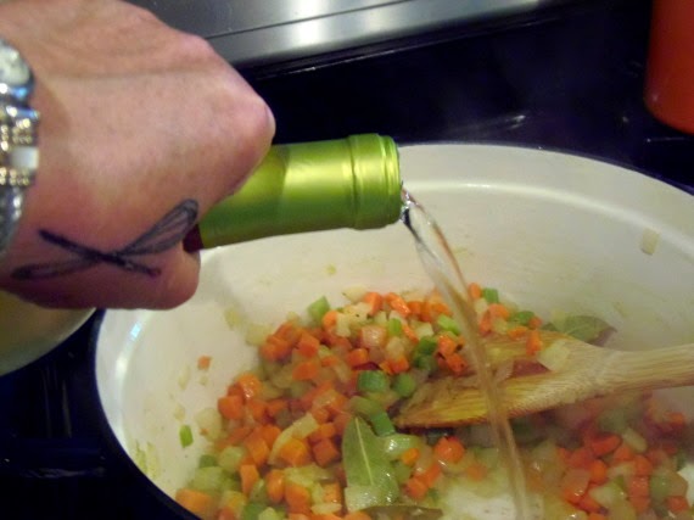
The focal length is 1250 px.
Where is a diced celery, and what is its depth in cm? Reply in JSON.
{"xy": [399, 445], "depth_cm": 54.8}
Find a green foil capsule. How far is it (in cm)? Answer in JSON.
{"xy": [311, 193], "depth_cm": 35.5}
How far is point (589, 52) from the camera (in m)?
0.591
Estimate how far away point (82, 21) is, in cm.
33.4
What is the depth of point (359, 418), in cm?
55.8
